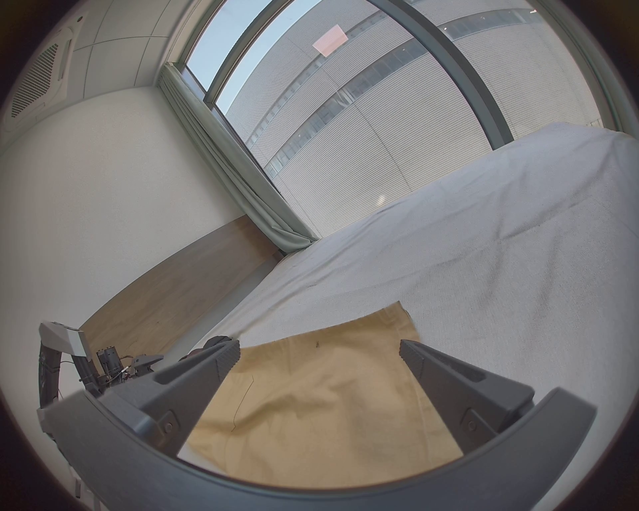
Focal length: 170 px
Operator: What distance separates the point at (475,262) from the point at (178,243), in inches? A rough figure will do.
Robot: 51 inches.
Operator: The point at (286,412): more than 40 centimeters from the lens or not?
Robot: No.
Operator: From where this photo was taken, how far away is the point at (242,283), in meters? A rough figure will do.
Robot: 1.07 meters.
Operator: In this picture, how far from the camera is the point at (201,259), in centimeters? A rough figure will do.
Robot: 94 centimeters.
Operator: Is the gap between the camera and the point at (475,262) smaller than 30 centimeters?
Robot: Yes.
